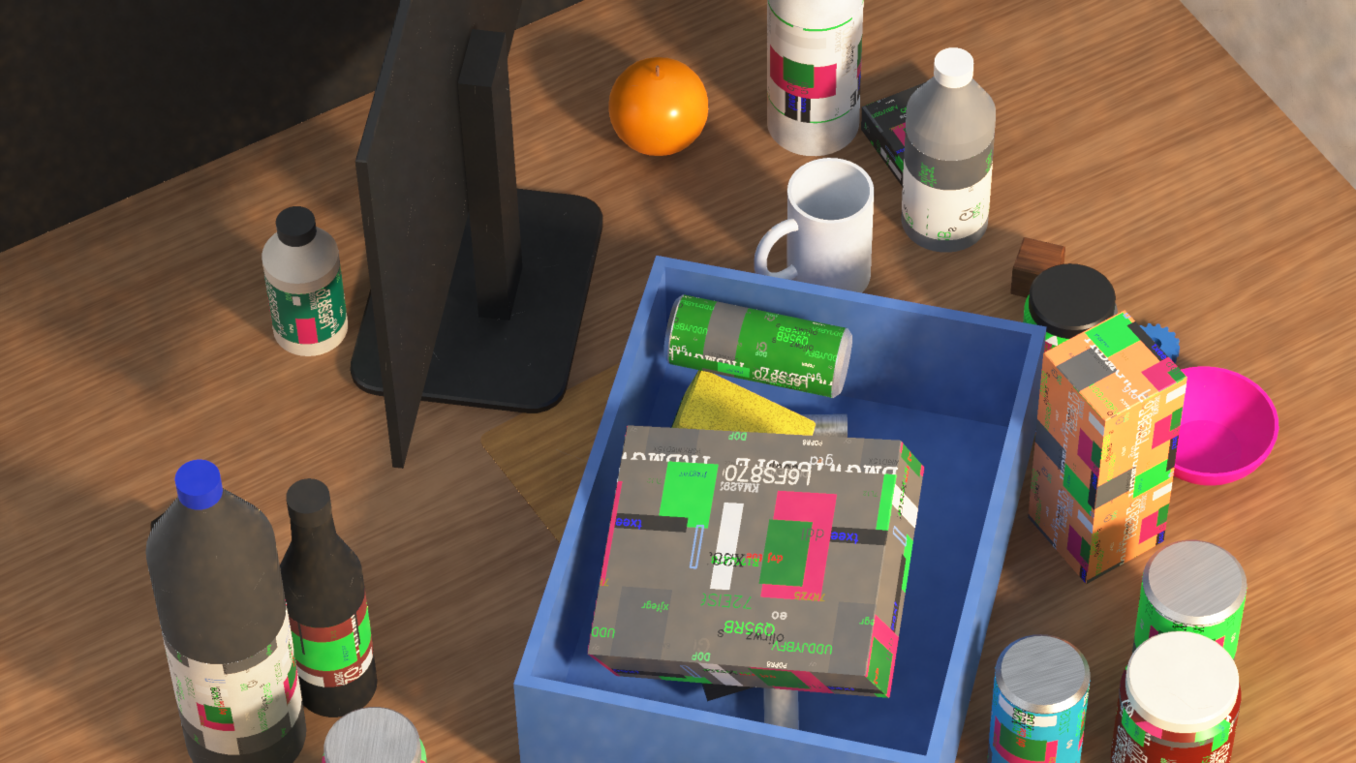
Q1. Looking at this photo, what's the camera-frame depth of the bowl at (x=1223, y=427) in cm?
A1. 296

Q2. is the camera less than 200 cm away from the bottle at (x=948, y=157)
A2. no

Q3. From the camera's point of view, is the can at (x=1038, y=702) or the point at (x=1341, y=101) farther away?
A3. point at (x=1341, y=101)

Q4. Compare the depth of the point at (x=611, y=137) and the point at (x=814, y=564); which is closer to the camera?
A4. point at (x=814, y=564)

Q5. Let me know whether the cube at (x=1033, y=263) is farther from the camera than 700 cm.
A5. no

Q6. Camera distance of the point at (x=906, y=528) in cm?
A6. 272

